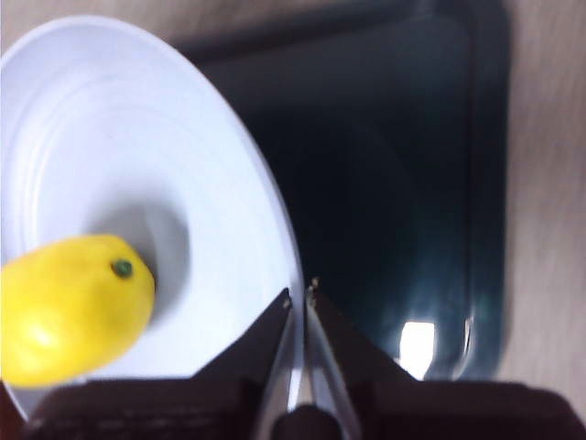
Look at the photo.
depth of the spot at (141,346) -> 191 mm.
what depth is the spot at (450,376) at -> 170 mm.
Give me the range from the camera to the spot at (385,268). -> 180 mm.
